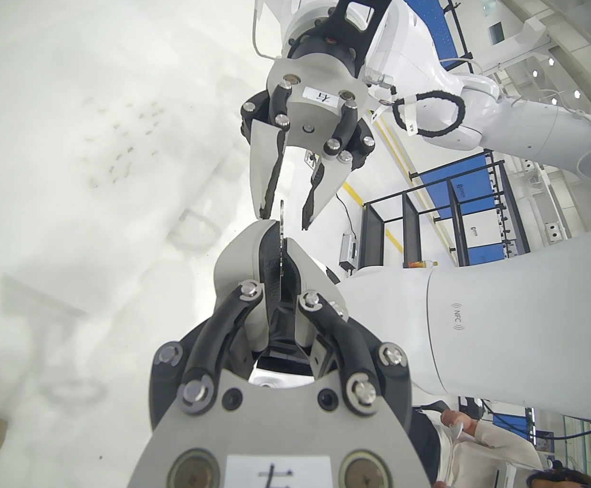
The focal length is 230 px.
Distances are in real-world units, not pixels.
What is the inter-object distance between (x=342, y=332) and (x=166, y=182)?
0.242m

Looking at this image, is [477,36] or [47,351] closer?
[47,351]

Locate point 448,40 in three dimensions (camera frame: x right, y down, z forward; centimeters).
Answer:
(151.9, -200.6, 212.6)

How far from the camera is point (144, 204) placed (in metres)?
0.216

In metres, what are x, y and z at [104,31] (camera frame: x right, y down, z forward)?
(-0.196, -0.218, 0.201)

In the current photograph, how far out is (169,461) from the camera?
4.8cm

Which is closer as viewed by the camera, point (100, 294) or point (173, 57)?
point (100, 294)

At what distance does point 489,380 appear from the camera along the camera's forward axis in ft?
1.060

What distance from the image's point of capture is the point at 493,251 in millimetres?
3544

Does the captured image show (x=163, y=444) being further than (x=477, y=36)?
No

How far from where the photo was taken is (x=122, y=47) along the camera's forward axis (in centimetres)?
21.5

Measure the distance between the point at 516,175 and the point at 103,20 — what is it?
18.964 ft

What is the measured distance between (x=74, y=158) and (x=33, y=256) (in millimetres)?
86

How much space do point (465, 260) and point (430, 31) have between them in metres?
2.241

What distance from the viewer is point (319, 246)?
1628 millimetres

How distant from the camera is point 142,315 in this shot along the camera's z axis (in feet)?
0.665

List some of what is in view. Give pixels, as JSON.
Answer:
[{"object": "thin silver key", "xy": [282, 213]}]

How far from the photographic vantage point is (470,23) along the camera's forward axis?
3.169 m
